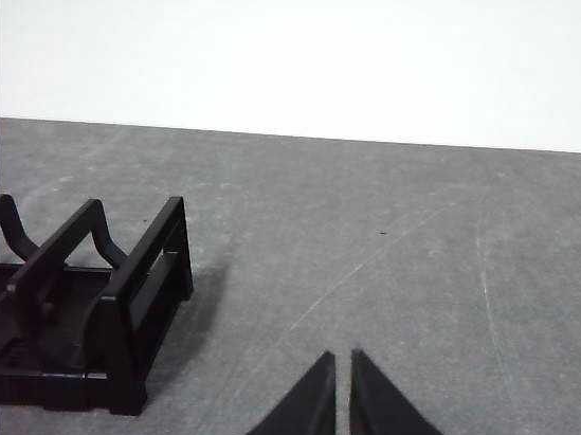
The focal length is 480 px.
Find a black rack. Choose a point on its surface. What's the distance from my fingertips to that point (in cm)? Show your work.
Where the fingertips would meet: at (345, 367), depth ≈ 12.3 cm
Black rack: at (83, 364), depth ≈ 25.7 cm
Ahead = object depth − fingertip depth = 25.7 − 12.3 = 13.4 cm
Right of the fingertips ≈ -13.9 cm
Down from the fingertips ≈ 3.0 cm
Distance = √(ahead² + right² + down²) = √(13.4² + (-13.9)² + 3.0²) = 19.5 cm
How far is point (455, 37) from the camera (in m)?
0.643
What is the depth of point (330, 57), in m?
0.653
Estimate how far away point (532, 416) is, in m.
0.280
